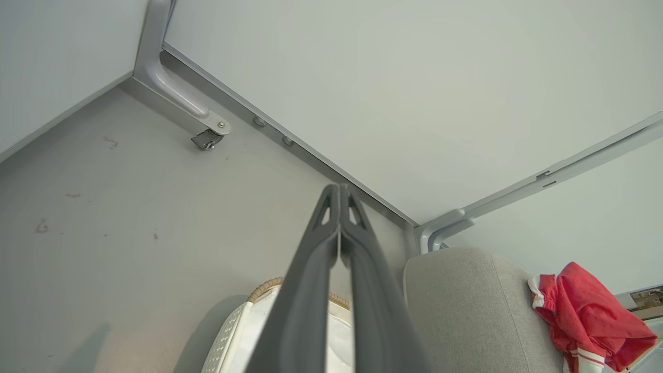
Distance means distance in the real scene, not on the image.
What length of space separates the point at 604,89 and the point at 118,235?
3.269ft

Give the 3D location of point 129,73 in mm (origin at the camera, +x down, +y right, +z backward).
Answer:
(-199, -387, -462)

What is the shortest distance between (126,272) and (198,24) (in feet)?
1.65

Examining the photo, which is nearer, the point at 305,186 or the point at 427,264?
the point at 427,264

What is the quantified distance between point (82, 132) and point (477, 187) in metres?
0.96

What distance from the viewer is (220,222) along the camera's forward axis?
1.739ft

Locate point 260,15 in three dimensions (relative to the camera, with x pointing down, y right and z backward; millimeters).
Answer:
(-330, -146, -502)

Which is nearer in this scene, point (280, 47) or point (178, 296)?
point (178, 296)

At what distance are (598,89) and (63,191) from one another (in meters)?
1.04

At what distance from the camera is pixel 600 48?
460 mm

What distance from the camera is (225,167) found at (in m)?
0.60

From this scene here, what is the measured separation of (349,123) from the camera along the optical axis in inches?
25.97

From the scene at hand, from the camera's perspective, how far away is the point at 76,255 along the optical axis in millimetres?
357

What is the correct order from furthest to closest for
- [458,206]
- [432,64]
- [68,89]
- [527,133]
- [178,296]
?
[458,206] > [527,133] > [432,64] > [178,296] > [68,89]

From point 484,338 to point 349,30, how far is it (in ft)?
2.11

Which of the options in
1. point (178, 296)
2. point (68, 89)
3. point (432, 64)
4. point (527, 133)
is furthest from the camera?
point (527, 133)

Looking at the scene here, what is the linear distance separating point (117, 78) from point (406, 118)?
0.61 m

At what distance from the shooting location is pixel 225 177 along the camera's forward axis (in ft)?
1.94

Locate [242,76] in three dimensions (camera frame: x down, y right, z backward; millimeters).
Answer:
(-244, -217, -601)

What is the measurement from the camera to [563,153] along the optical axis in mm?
642

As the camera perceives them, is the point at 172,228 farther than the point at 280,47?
No

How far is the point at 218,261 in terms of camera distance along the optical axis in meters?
0.49

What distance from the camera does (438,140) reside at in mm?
661
